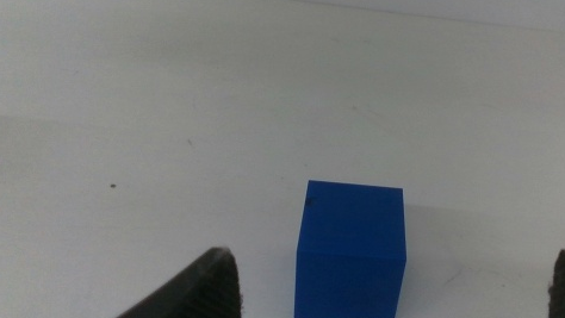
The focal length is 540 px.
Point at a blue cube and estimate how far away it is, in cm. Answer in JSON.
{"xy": [349, 250], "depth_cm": 24.0}
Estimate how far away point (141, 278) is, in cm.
28.0
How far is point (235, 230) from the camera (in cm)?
31.5
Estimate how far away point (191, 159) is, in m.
0.364
